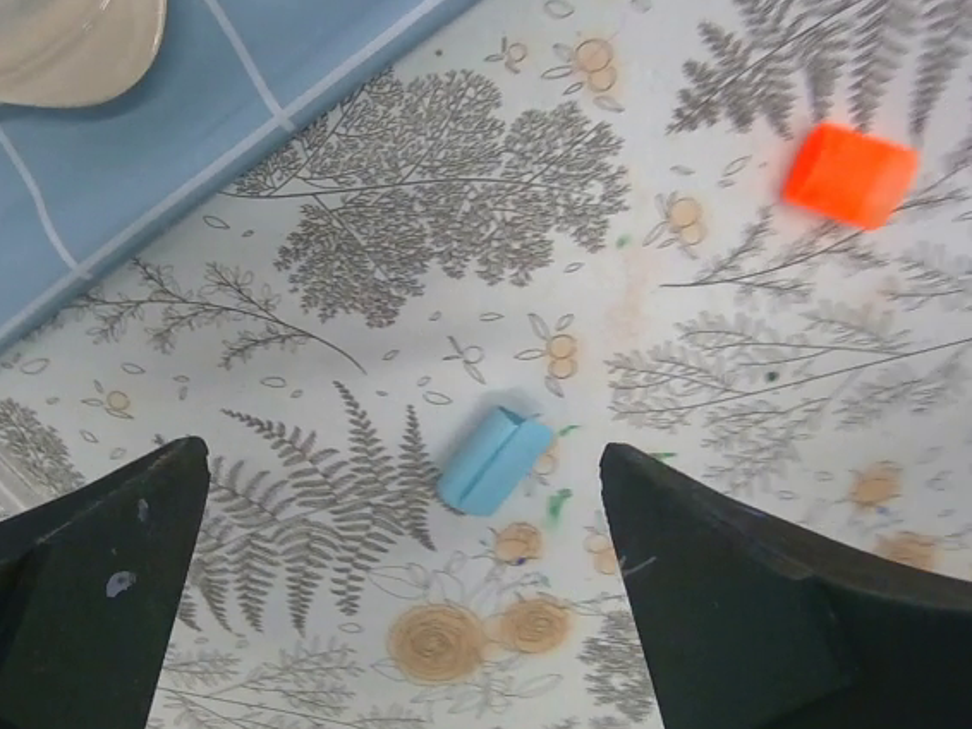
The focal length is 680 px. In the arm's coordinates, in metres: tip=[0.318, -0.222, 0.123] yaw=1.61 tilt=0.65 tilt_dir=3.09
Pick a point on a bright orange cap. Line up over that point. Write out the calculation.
Bright orange cap: pixel (852, 177)
Where the gripper would land: (387, 365)
Gap right in the image ≈ 0.146 m
Gap up in the image ≈ 0.065 m
Image right, in the arm's axes = (cos(yaw), sin(yaw)) = (cos(1.61), sin(1.61)) = (-0.039, 0.999)
Image up, in the arm's axes = (-sin(yaw), cos(yaw)) = (-0.999, -0.039)
Move = gap right × image right + gap up × image up = 0.146 × (-0.039, 0.999) + 0.065 × (-0.999, -0.039) = (-0.071, 0.143) m
Target = tip + move = (0.318, -0.222) + (-0.071, 0.143) = (0.247, -0.079) m
Distance to move = √((-0.071)² + 0.143²) = 0.160 m
Lined up before moving (within 0.02 m)? 0.160 ≥ 0.02, so no
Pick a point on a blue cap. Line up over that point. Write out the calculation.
Blue cap: pixel (497, 457)
Where the gripper would land: (387, 365)
Gap right in the image ≈ 0.039 m
Gap up in the image ≈ -0.032 m
Image right, in the arm's axes = (cos(yaw), sin(yaw)) = (cos(1.61), sin(1.61)) = (-0.039, 0.999)
Image up, in the arm's axes = (-sin(yaw), cos(yaw)) = (-0.999, -0.039)
Move = gap right × image right + gap up × image up = 0.039 × (-0.039, 0.999) + (-0.032) × (-0.999, -0.039) = (0.030, 0.040) m
Target = tip + move = (0.318, -0.222) + (0.030, 0.040) = (0.348, -0.182) m
Distance to move = √(0.030² + 0.040²) = 0.050 m
Lined up before moving (within 0.02 m)? 0.050 ≥ 0.02, so no
